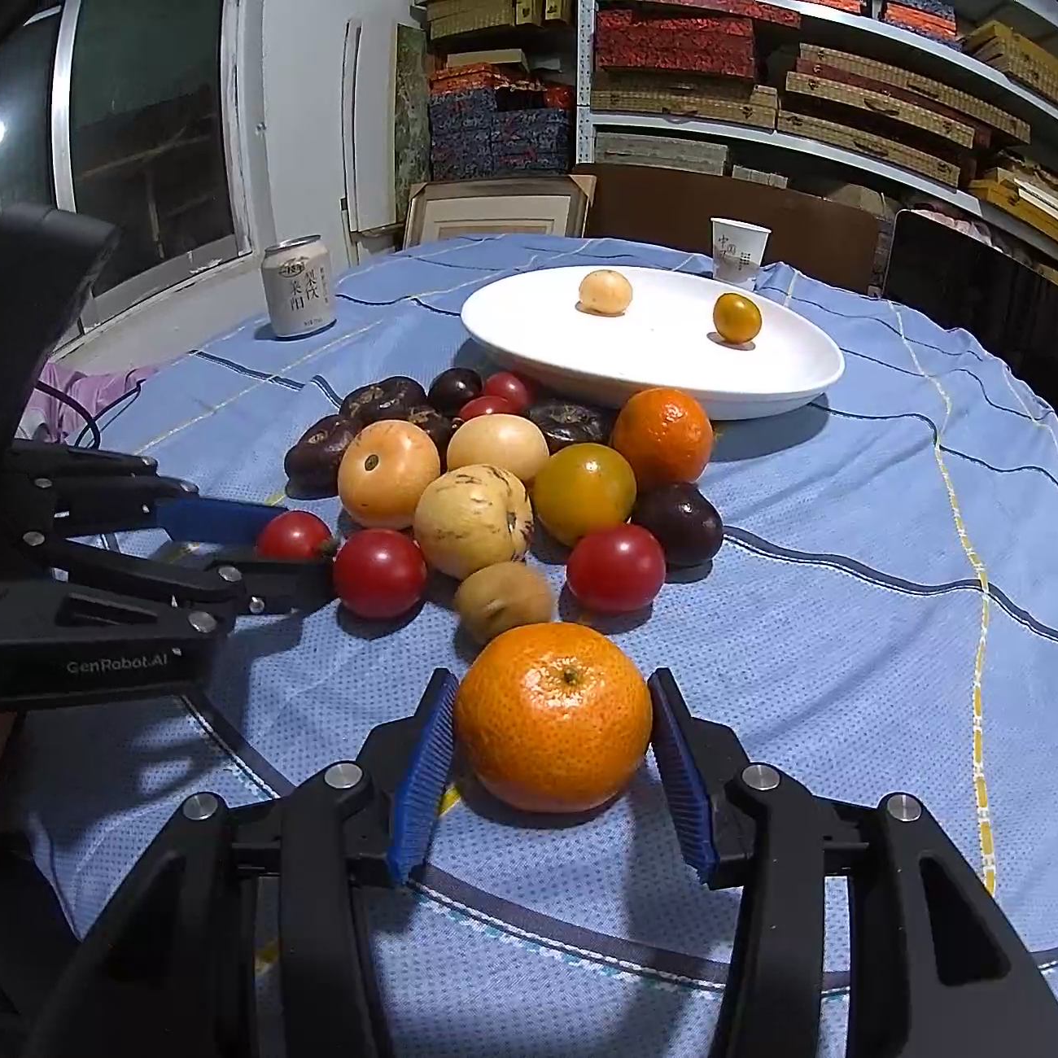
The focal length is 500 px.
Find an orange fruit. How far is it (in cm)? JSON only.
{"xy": [553, 706], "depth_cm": 9.9}
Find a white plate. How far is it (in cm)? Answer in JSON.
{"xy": [526, 317], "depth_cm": 34.8}
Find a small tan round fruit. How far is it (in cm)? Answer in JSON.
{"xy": [386, 468], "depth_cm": 17.7}
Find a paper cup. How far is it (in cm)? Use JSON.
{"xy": [738, 244], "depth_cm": 47.0}
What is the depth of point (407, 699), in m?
0.138
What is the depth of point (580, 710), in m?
0.100
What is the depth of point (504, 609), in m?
0.140
